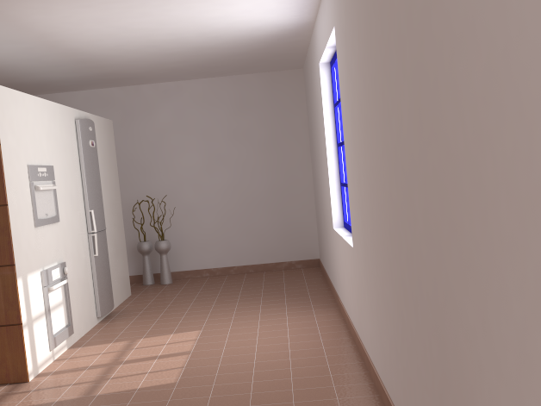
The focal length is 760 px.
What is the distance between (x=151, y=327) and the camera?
260 inches

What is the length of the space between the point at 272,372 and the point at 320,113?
2.98m

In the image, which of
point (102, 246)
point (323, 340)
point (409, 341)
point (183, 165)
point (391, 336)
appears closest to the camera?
point (409, 341)

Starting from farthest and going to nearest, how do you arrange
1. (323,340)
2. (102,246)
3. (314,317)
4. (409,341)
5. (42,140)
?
1. (102,246)
2. (314,317)
3. (42,140)
4. (323,340)
5. (409,341)

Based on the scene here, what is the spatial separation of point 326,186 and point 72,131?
238 centimetres

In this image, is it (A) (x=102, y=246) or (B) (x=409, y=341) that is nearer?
(B) (x=409, y=341)

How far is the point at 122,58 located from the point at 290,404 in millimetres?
4553

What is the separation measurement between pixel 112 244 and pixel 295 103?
121 inches

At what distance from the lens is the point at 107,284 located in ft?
24.0

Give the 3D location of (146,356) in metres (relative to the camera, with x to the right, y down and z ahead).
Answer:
(-0.90, 1.12, 5.52)

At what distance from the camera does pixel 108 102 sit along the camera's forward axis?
9682mm

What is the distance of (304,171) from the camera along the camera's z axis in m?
9.70

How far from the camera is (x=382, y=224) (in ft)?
11.4

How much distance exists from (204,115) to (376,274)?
6134 millimetres

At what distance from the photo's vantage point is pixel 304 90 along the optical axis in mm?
9654

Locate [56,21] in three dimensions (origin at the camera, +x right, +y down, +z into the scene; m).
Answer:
(-1.58, -1.33, 5.66)

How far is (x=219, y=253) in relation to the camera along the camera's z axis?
32.0 ft

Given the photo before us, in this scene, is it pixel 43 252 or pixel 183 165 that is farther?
pixel 183 165

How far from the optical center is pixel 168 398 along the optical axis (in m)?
4.38

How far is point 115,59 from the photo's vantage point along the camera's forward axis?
7.54 m

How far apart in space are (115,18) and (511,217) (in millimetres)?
4730

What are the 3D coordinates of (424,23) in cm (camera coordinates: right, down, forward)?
(44, -51, 221)
